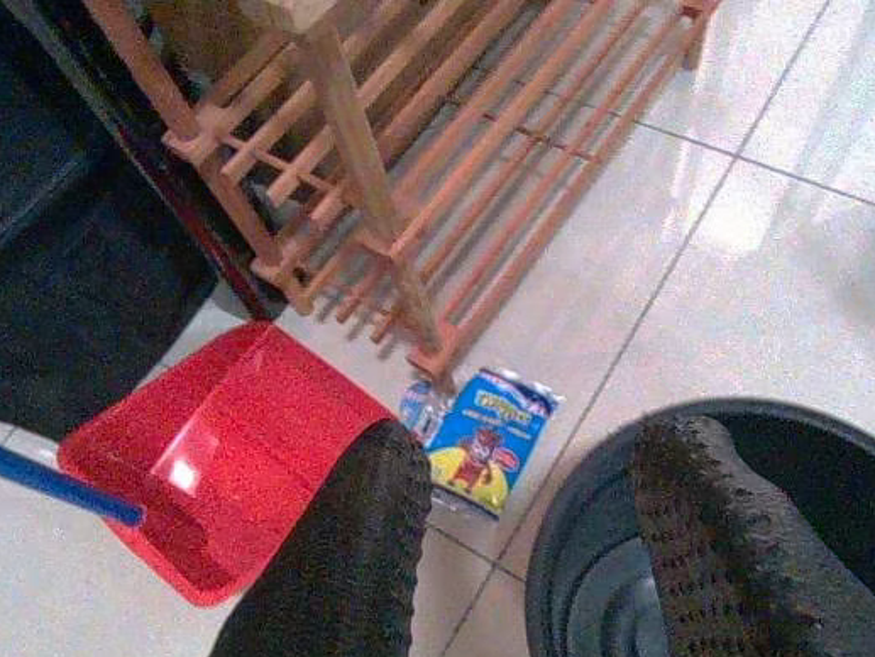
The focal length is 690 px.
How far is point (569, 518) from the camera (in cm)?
43.9
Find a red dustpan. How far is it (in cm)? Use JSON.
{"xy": [219, 456], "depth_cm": 75.7}
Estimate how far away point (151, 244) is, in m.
0.72
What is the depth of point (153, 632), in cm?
69.6
